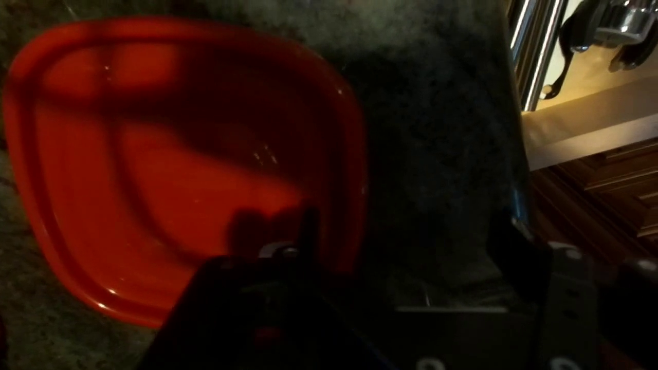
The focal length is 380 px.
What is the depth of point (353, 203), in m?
0.167
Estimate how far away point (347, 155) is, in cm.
15.8
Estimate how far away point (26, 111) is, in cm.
15.6
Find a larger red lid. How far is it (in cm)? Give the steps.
Location: (183, 124)
Edges: (22, 200), (357, 105)
Span in the image = sqrt((357 - 22)^2 + (200 - 105)^2) = 348 px
Actual span ≈ 15.7 cm
Distance = focal length * actual span / span in the image = 380 * 15.7 / 348 = 17.1 cm
